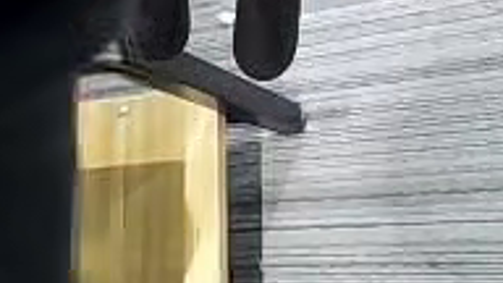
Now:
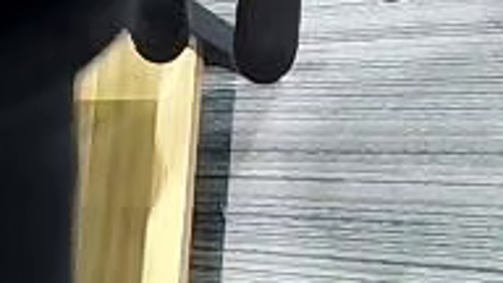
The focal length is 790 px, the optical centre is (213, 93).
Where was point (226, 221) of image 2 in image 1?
[263, 274]
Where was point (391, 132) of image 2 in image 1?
[421, 172]
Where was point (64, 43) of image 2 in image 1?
on the gripper
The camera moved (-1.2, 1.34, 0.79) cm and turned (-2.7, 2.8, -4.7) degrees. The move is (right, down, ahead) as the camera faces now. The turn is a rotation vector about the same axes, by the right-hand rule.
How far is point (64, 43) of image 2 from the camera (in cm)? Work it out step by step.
In image 1: it moves with the camera, so can't triangulate
Depth ≈ 5.6 cm
